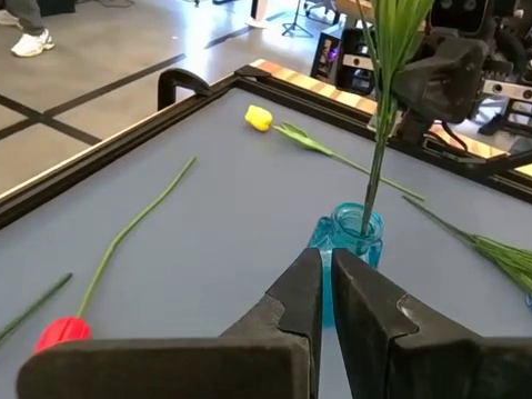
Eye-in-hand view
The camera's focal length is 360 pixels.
the green stem at (151, 206) depth from viewpoint = 436 mm
end effector advance needed to reach the blue vase = 182 mm
fingertip line-up move for the red tulip at (68, 329) = Left 186 mm, down 133 mm
lateral move to align with the blue vase = Right 27 mm
the green stem at (151, 206) lateral side vs the fingertips = Left
